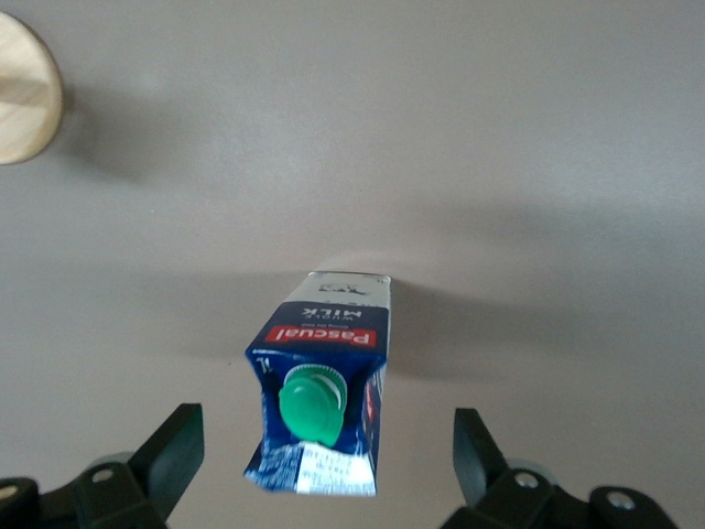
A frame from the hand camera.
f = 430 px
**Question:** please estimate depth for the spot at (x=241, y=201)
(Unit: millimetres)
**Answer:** 386

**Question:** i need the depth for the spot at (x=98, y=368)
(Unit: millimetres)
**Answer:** 428

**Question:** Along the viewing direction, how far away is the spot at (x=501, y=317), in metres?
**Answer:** 0.39

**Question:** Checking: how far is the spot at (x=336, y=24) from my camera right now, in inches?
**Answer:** 14

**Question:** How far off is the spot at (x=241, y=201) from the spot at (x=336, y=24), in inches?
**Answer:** 7

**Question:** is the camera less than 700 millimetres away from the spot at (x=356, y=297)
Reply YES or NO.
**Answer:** YES.

